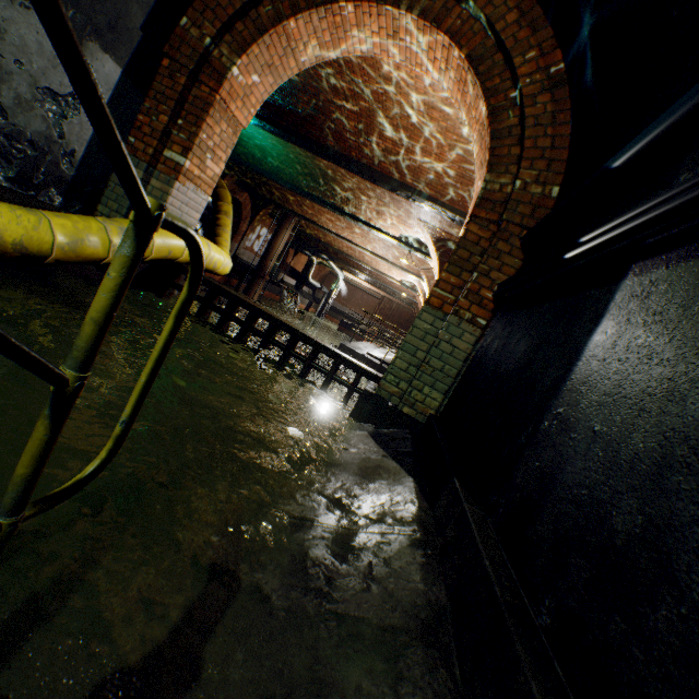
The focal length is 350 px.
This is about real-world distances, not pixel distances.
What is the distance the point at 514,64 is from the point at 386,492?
4021mm

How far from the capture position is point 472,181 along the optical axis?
740 cm

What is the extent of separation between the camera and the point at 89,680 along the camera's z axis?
2.61ft

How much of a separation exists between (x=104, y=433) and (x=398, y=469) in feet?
5.87

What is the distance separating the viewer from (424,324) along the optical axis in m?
3.69

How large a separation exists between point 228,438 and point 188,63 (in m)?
4.16

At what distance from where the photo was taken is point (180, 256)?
4.15 metres

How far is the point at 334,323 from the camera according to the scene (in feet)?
155

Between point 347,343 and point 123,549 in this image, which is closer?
point 123,549

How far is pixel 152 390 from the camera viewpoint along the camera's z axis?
2.62m

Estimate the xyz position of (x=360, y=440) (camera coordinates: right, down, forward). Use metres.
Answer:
(0.10, 0.80, 3.08)

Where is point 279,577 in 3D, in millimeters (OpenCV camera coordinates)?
(-258, 835, 1282)

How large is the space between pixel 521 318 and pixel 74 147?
462 centimetres

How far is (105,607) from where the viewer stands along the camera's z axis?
0.99m

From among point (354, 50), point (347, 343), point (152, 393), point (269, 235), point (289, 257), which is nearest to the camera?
point (152, 393)

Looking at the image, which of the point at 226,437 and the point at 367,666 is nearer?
the point at 367,666

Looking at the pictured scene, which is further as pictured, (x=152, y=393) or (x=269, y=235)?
(x=269, y=235)

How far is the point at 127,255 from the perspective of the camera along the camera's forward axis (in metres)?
0.89

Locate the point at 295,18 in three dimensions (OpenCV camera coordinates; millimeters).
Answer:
(-590, -3620, 3816)

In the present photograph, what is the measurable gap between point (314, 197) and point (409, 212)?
463 centimetres

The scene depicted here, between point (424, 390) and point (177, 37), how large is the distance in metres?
4.67

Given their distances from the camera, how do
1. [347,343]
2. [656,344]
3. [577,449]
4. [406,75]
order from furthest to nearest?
[347,343] > [406,75] > [577,449] > [656,344]

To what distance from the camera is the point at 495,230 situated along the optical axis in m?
3.56
